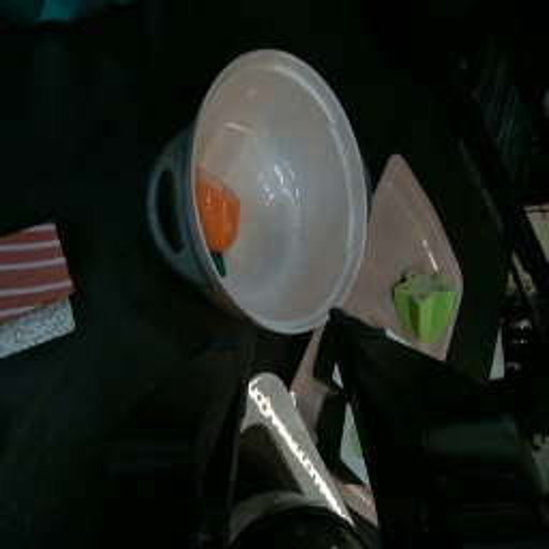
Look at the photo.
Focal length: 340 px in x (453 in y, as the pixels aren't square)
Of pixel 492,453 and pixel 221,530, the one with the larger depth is pixel 221,530.
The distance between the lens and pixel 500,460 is 69 millimeters.
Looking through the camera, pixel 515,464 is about 69 millimeters away.
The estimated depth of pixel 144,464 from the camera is 70 millimeters.
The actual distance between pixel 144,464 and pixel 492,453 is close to 73 millimeters.
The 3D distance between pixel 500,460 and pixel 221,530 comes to 74 millimeters.
